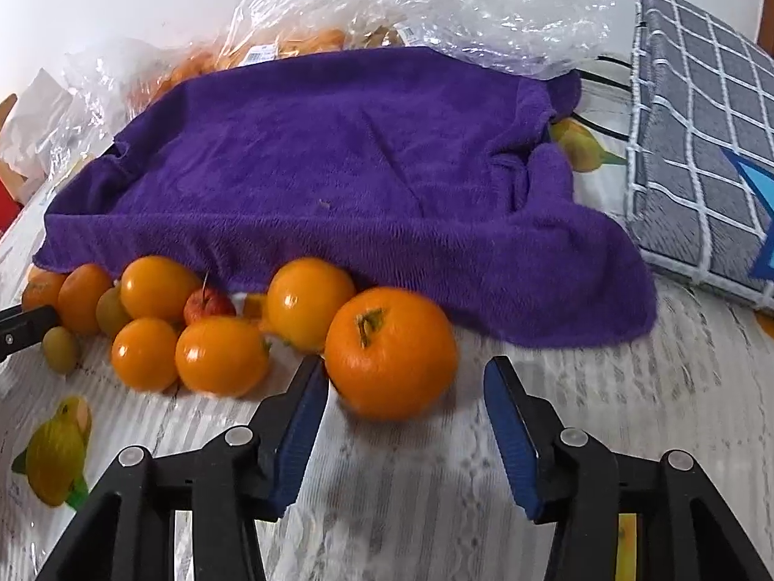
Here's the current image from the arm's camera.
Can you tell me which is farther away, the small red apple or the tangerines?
small red apple
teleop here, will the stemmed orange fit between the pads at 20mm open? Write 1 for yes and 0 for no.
0
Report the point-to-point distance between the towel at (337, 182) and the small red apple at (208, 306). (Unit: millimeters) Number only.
99
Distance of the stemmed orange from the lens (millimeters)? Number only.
104
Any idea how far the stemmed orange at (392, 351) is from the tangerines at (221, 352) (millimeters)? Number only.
61
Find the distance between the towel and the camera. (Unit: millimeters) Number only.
202
